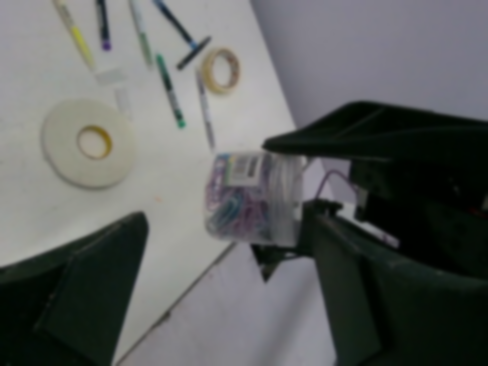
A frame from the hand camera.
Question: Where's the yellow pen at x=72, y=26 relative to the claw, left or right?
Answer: Left.

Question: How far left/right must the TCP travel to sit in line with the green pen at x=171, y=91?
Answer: Left 102 mm.

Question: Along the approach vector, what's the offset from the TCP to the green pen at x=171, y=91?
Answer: 331 mm.

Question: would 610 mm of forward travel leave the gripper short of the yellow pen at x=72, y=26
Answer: Nope.

